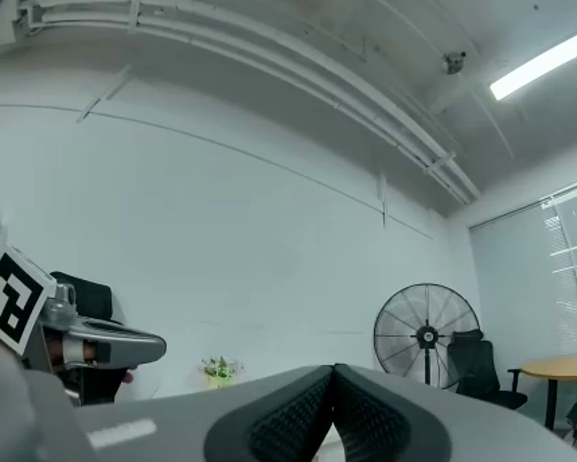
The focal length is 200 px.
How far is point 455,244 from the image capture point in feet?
6.646

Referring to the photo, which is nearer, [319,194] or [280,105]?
[319,194]

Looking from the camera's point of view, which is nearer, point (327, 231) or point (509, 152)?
point (327, 231)

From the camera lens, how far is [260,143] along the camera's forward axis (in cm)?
151.8

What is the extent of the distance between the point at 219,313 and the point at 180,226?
1.618 feet

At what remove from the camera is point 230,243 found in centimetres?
114.4

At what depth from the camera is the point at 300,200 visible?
4.713 feet

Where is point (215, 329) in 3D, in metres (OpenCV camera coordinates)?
(-0.377, 0.466, 0.935)

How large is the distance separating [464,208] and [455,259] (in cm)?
70.9

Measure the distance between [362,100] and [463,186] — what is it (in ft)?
5.356

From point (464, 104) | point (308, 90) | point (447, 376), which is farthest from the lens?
point (464, 104)

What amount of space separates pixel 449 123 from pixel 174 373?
3590mm

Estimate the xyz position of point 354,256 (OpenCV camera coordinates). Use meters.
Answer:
(0.477, 0.180, 1.422)

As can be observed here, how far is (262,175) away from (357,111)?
3.083ft

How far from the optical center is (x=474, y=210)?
1.910 m

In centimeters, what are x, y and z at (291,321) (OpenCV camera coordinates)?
(0.1, 50.2, 107.8)

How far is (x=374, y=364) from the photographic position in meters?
1.121

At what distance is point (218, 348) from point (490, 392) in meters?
2.324

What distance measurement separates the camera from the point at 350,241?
1.459 metres

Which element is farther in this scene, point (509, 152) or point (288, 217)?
point (509, 152)

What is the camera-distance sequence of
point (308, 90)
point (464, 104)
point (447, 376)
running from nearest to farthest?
point (447, 376)
point (308, 90)
point (464, 104)

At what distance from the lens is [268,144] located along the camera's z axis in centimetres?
154.5

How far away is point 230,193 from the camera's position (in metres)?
1.264
